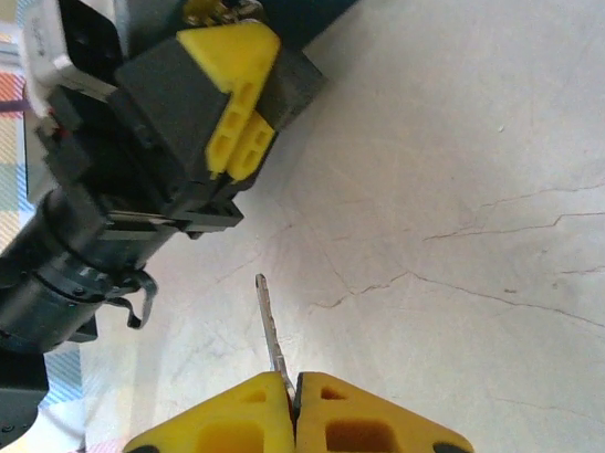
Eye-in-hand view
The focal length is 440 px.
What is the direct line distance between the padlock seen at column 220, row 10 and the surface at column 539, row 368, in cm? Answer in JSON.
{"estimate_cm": 18.3}
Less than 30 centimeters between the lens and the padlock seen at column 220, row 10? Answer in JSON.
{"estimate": true}
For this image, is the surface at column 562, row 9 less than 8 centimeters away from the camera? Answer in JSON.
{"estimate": false}
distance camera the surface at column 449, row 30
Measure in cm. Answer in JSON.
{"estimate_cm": 16.6}
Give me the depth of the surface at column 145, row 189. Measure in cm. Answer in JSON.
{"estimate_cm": 18.7}
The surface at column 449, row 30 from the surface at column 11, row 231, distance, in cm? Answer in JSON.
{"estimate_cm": 82.7}
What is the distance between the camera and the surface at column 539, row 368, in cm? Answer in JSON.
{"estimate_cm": 14.1}
